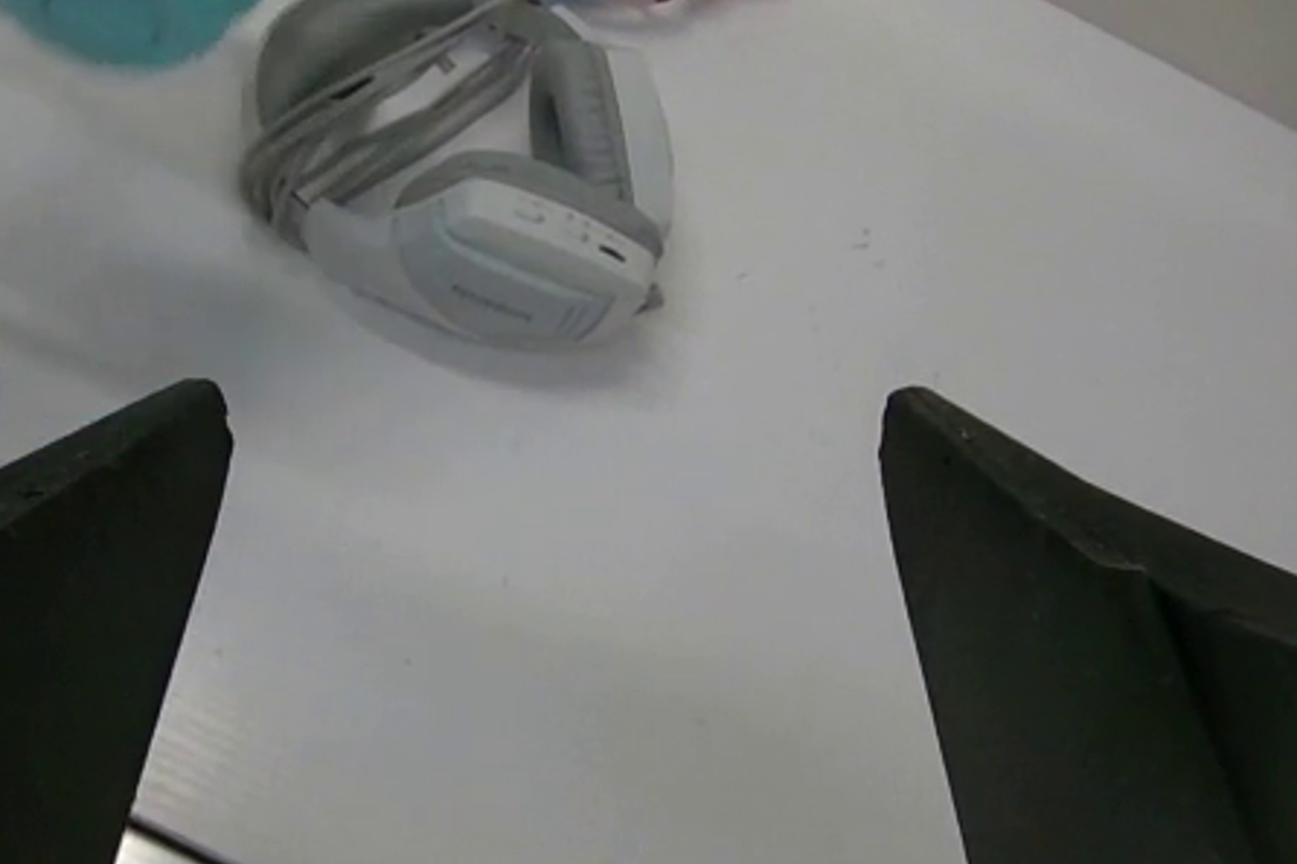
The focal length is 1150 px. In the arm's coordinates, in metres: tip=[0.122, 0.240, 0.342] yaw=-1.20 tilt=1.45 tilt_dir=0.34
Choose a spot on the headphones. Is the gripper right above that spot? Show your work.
Headphones: pixel (498, 245)
Spot straight below the gripper: (365, 792)
Offset right in the picture ≈ 0.028 m
Offset up in the picture ≈ 0.195 m
Picture right, in the arm's axes = (cos(yaw), sin(yaw)) = (cos(-1.20), sin(-1.20)) = (0.362, -0.932)
Picture up, in the arm's axes = (-sin(yaw), cos(yaw)) = (0.932, 0.362)
Move = offset right · picture right + offset up · picture up = 0.028 · (0.362, -0.932) + 0.195 · (0.932, 0.362) = (0.192, 0.044) m
New position = tip + move = (0.122, 0.240) + (0.192, 0.044) = (0.314, 0.284) m
Distance to move = √(0.192² + 0.044²) = 0.197 m
Lined up (within 0.02 m)? 0.197 ≥ 0.02, so no
